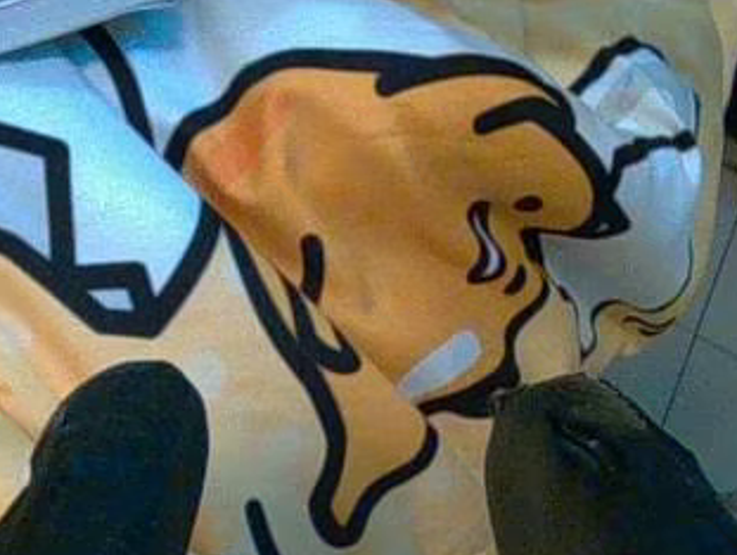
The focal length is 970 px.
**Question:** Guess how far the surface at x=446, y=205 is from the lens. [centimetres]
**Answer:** roughly 26.8 centimeters

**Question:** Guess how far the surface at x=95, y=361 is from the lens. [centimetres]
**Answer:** roughly 21.3 centimeters

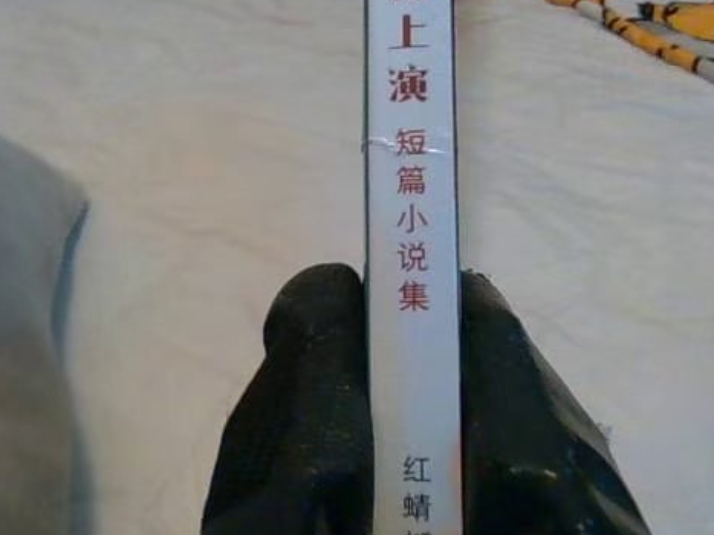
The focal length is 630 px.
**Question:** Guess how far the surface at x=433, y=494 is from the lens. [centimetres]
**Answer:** roughly 6.7 centimeters

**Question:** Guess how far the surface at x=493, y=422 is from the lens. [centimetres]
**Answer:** roughly 6.2 centimeters

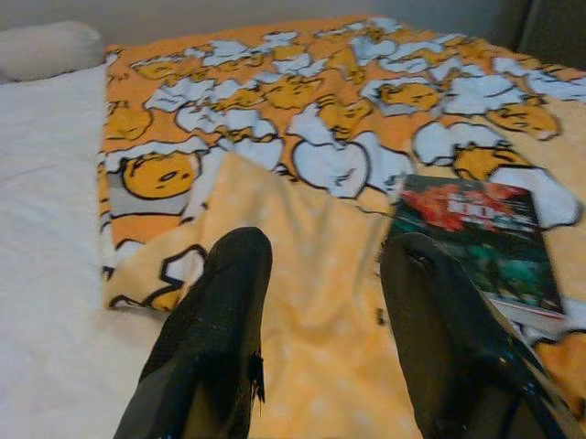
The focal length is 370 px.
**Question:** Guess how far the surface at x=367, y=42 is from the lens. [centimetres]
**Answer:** roughly 91.3 centimeters

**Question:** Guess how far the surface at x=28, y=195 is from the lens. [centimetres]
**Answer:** roughly 50.9 centimeters

